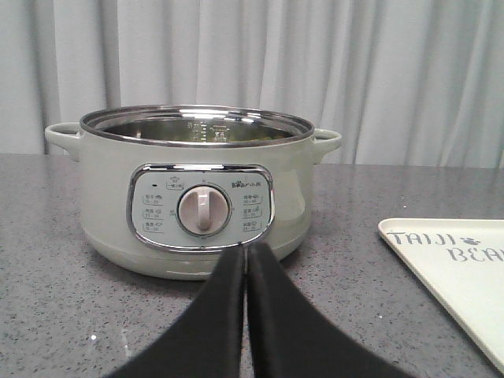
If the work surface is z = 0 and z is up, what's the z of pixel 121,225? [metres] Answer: 0.063
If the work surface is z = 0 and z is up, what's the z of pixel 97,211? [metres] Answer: 0.066
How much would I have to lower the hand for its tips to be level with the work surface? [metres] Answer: 0.136
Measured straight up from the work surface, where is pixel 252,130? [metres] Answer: 0.110
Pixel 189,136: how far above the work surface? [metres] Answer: 0.097
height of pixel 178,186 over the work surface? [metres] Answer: 0.103
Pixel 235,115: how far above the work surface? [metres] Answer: 0.127
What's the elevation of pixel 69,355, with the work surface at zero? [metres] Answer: 0.000
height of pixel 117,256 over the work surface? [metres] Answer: 0.029
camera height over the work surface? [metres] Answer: 0.199
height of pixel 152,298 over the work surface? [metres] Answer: 0.000
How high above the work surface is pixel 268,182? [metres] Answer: 0.102
